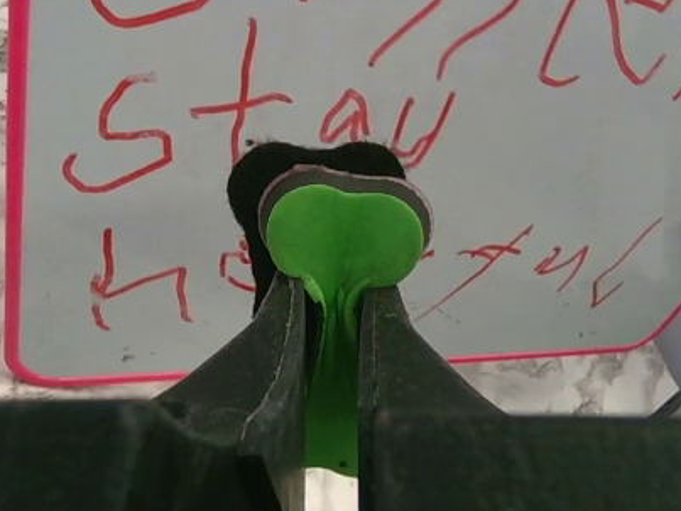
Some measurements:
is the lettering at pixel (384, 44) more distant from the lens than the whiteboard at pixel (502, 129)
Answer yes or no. No
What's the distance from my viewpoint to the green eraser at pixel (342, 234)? Approximately 0.125 m
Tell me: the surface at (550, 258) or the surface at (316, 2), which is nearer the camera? The surface at (316, 2)
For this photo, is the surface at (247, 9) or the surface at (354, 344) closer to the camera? The surface at (354, 344)
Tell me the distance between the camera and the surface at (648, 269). Approximately 0.411 m
